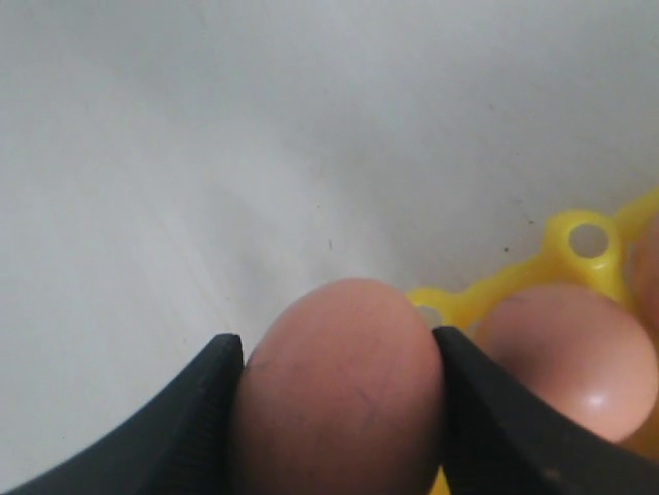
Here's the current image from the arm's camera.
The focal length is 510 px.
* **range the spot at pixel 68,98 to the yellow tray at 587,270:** 24 cm
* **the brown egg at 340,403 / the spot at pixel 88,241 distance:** 18 cm
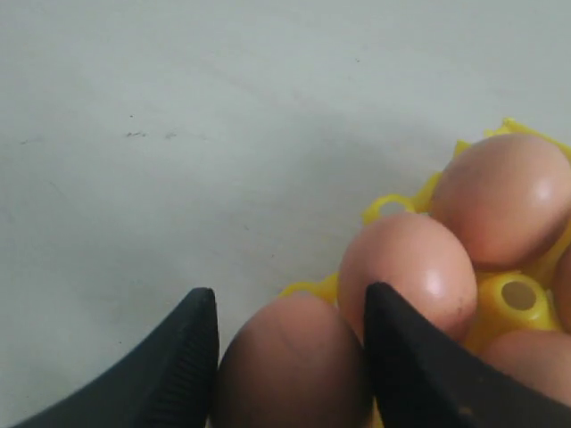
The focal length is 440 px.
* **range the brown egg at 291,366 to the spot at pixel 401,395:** 2 cm
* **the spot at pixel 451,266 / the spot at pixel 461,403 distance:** 6 cm
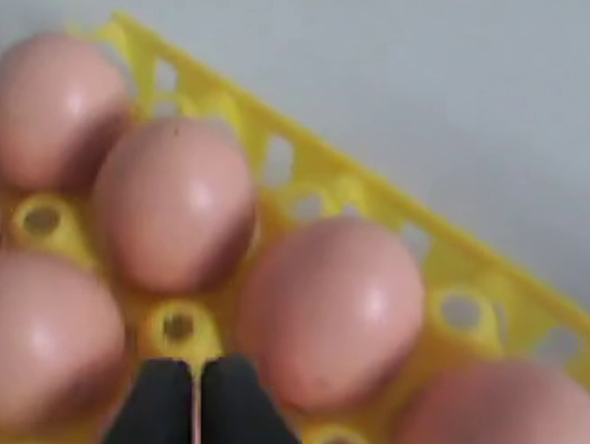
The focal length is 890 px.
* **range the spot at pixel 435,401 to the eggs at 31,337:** 8 cm
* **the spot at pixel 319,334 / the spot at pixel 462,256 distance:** 6 cm
